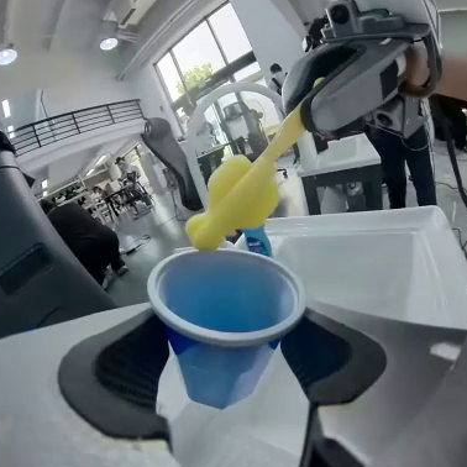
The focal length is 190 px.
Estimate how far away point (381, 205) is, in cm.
77.2
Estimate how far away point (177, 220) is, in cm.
272.3
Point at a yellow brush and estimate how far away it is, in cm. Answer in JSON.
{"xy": [241, 188], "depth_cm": 8.7}
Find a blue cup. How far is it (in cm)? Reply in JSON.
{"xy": [225, 305], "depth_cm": 11.8}
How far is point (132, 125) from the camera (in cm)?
531.5
